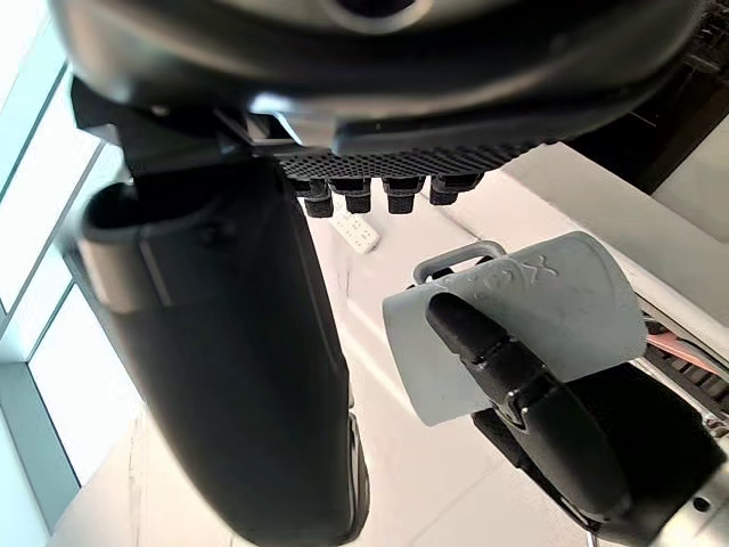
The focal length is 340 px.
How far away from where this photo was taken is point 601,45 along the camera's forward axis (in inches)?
1.72

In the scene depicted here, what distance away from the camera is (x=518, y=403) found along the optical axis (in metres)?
0.131

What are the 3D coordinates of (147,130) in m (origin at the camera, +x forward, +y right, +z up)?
(0.048, -0.031, 0.020)

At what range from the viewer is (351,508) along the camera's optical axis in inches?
2.90

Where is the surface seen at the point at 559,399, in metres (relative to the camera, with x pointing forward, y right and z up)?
(0.123, 0.067, -0.043)

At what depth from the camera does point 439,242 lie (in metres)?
0.809

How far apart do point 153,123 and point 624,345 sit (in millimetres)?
178

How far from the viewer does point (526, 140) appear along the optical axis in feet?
0.194

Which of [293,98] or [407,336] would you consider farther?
[407,336]

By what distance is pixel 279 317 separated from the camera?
5.4 cm

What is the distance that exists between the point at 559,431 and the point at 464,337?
0.149 feet

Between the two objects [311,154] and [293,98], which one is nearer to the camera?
[293,98]

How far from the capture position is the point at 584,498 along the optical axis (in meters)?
0.127

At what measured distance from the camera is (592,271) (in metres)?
0.150

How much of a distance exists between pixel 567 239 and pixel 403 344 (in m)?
0.089

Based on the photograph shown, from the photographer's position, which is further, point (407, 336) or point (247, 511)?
point (407, 336)

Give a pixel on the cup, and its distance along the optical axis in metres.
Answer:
(518, 313), 0.155 metres
